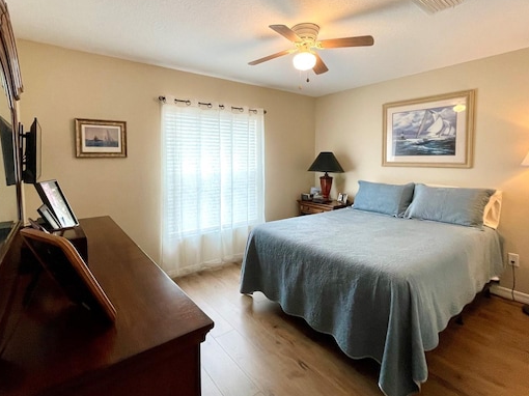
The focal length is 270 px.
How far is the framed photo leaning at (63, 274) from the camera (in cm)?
71.9
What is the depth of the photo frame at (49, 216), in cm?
128.5
